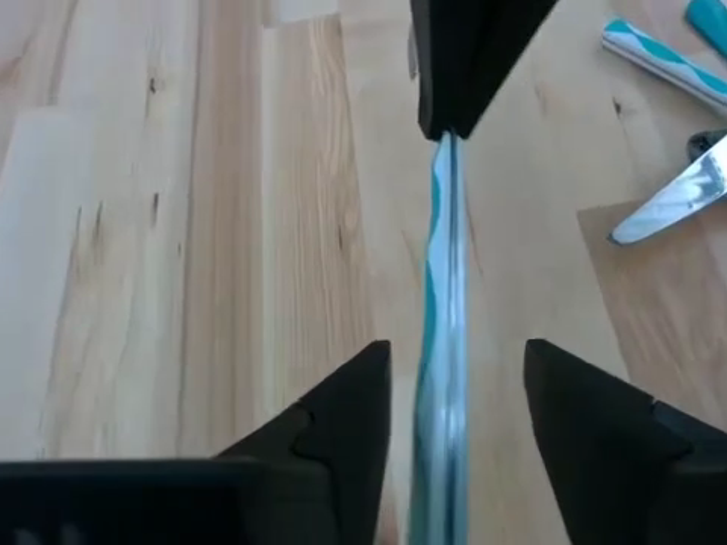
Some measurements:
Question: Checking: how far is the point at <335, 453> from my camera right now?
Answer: From the lens, the point at <335, 453> is about 61 mm away.

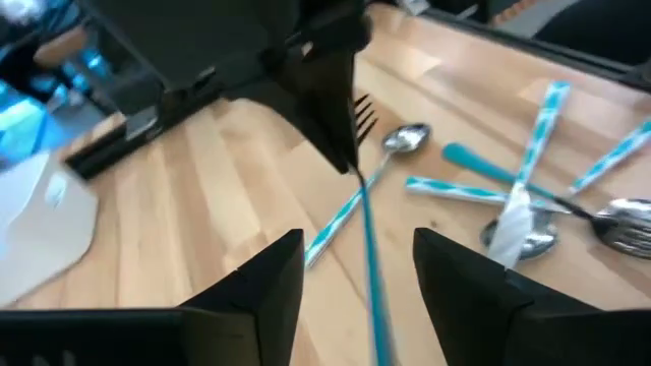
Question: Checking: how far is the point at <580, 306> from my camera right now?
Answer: From the lens, the point at <580, 306> is about 60 mm away.

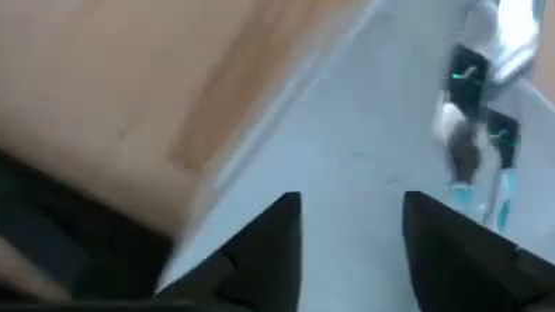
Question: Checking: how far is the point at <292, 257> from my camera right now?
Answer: From the lens, the point at <292, 257> is about 85 mm away.

